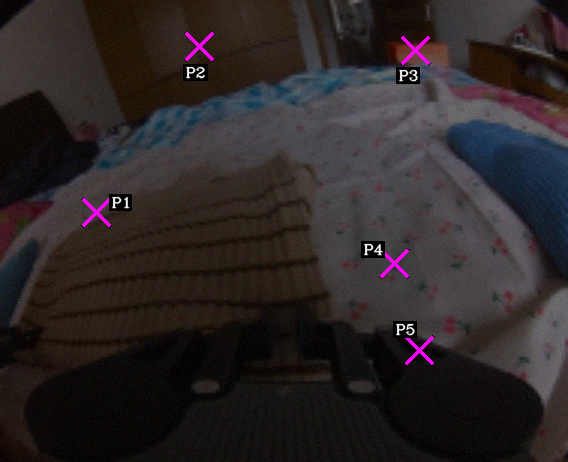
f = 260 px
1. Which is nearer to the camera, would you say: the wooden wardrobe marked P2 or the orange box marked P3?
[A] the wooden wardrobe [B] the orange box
B
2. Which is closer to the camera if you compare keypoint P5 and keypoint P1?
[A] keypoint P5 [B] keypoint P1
A
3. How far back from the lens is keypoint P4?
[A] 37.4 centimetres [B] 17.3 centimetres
B
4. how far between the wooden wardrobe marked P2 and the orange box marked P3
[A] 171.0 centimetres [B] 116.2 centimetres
A
